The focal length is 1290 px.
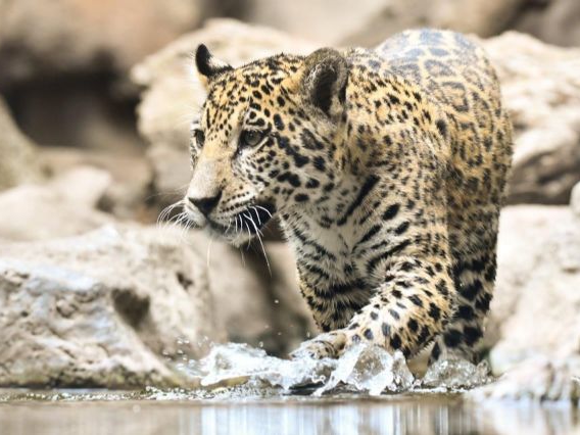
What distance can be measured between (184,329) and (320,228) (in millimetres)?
3090

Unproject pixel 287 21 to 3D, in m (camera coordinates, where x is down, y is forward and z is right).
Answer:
(-3.76, 24.73, -0.05)

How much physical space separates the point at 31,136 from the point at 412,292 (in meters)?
17.1

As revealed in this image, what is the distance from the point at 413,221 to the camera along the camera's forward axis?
9.35 metres

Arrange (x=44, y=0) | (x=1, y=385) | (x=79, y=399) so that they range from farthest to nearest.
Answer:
(x=44, y=0)
(x=1, y=385)
(x=79, y=399)

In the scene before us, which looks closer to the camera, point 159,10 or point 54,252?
point 54,252

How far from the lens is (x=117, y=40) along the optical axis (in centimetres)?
2403

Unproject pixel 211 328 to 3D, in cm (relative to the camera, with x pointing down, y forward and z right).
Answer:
(112, 1305, -79)

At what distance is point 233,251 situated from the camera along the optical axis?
16389mm

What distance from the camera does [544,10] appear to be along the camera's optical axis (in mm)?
21194

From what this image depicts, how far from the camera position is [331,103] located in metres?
9.21

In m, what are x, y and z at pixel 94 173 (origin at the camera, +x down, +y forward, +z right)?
(-0.79, 22.71, -3.46)

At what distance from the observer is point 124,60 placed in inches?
949

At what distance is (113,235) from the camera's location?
41.4 ft

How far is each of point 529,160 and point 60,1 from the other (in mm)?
10741

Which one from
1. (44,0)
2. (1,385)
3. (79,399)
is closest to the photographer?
(79,399)

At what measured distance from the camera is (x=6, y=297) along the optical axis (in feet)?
35.6

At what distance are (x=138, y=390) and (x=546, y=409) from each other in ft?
13.4

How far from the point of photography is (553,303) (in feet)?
46.2

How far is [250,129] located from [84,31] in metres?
15.5

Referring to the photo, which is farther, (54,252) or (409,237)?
(54,252)

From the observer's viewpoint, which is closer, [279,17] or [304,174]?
[304,174]

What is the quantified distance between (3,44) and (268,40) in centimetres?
671
